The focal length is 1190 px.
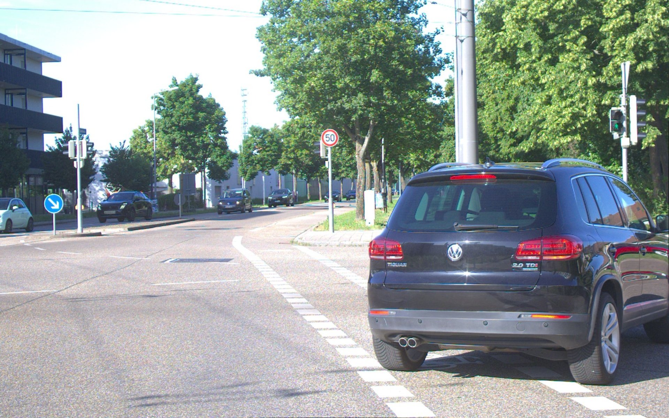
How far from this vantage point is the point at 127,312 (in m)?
14.1

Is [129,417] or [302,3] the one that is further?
[302,3]

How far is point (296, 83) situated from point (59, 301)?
34125mm

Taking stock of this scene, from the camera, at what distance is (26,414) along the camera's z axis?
784 cm

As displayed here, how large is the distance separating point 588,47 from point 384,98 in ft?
62.9

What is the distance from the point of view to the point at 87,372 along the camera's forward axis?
31.4 ft

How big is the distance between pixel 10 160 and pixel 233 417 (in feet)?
209

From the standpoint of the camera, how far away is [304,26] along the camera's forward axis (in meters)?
48.3

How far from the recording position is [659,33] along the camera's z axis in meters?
29.1

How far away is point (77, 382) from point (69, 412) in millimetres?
1262

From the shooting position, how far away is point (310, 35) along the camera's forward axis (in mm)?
53704

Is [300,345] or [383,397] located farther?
[300,345]

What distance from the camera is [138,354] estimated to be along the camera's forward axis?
1066cm

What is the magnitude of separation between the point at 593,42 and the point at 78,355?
72.2ft

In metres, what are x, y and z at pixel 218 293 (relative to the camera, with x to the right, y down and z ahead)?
(-1.57, 1.21, 16.46)

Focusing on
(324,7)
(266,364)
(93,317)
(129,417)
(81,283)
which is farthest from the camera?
(324,7)

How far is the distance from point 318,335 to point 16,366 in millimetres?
3202

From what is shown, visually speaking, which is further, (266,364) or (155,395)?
(266,364)

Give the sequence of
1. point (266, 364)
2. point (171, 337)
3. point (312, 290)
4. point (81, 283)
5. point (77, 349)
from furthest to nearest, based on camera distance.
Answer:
point (81, 283), point (312, 290), point (171, 337), point (77, 349), point (266, 364)

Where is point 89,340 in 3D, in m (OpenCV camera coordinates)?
(-2.38, 1.32, 11.69)

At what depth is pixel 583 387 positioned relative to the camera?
27.7 ft

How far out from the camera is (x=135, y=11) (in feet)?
95.6

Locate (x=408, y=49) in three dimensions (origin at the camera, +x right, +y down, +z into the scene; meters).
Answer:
(3.10, -6.23, 48.30)
